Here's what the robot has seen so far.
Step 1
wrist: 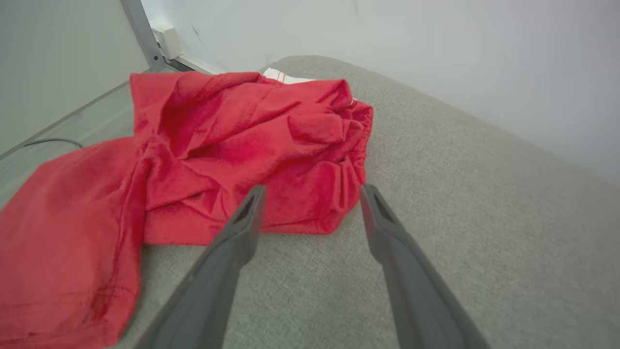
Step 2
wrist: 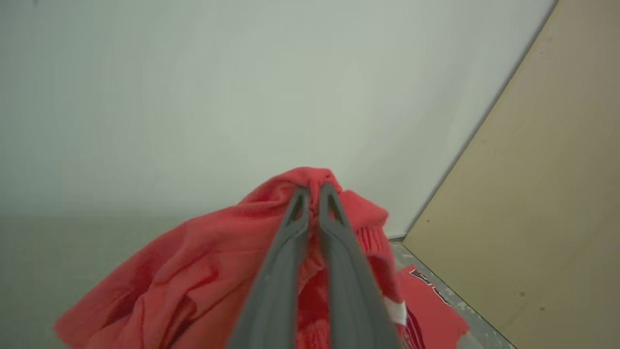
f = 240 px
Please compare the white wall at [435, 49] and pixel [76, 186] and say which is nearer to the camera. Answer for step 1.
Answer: pixel [76, 186]
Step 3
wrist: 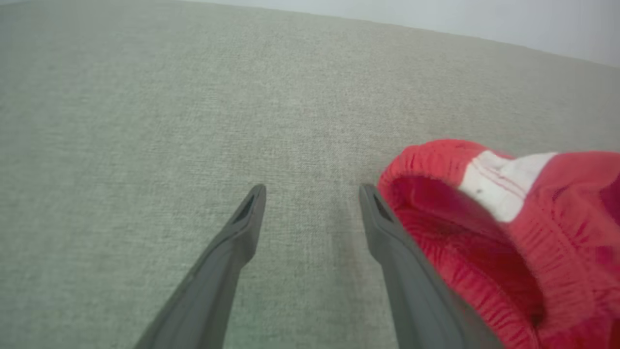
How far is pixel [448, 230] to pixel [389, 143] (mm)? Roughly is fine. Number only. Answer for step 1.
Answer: 92
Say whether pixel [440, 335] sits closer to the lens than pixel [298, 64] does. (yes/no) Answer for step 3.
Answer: yes
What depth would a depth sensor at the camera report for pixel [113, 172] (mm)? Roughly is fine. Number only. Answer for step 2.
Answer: 448
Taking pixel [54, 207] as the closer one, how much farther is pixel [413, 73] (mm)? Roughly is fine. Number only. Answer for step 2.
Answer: 312
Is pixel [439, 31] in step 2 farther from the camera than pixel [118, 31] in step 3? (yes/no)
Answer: yes
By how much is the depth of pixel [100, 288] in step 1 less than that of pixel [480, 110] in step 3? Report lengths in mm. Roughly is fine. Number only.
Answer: 75
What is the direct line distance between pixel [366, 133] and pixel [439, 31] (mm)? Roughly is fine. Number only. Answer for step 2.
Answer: 367
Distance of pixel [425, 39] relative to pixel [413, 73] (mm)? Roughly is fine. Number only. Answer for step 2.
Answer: 97
